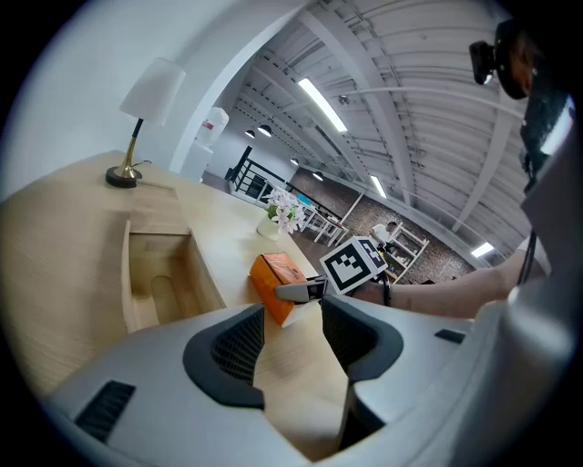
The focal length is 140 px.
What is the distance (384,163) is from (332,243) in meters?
2.954

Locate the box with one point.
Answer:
(158, 274)

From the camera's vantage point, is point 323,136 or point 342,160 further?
point 342,160

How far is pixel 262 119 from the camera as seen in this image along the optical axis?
4170 millimetres

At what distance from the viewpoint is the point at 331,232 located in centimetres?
443.4

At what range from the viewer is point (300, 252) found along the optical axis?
2.154ft

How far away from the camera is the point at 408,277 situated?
3.267m

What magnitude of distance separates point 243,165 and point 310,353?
4364 millimetres

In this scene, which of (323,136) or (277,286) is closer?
(277,286)

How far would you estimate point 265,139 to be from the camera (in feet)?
15.022

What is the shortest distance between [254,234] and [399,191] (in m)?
4.950

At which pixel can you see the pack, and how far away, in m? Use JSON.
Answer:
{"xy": [278, 283], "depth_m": 0.271}

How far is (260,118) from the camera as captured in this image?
416.7 centimetres

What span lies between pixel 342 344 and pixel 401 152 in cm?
329.9

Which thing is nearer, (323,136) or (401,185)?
(401,185)

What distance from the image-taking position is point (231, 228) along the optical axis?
18.70 inches

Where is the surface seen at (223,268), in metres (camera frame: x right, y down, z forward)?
(-0.165, 0.088, 0.303)

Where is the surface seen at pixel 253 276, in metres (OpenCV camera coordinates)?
(-0.096, 0.110, 0.322)

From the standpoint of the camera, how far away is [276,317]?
0.846 feet
